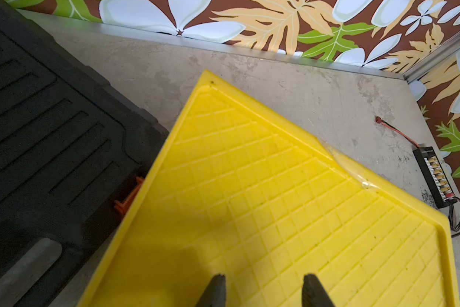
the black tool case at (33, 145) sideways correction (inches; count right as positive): -7.5
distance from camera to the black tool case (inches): 8.0
